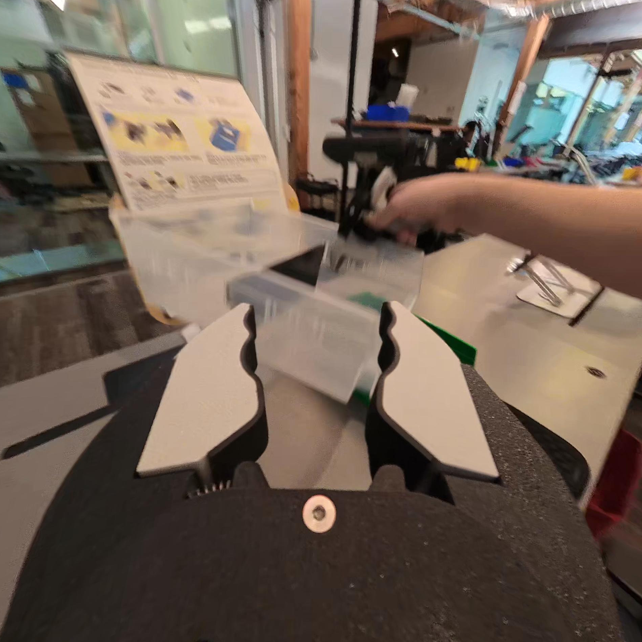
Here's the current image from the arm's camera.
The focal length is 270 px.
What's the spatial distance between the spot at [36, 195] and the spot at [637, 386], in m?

Roughly 7.51 meters.

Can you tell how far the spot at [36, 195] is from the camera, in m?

Roughly 4.52 meters.

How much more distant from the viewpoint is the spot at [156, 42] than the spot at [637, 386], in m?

Roughly 1.31 meters.

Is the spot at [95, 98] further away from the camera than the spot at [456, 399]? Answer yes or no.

Yes.

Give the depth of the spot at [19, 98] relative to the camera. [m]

Roughly 3.78 meters.

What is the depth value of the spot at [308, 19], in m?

Roughly 2.40 meters.

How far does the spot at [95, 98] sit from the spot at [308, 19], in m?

Roughly 3.04 meters.

